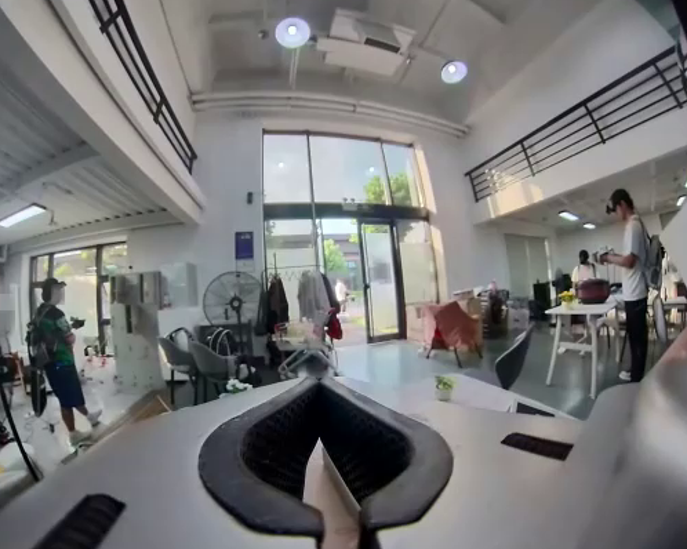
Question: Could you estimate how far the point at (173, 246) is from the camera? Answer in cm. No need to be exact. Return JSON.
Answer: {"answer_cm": 288}

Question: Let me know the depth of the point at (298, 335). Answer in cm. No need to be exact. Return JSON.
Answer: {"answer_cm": 291}

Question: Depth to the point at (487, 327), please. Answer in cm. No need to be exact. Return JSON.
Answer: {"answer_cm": 361}

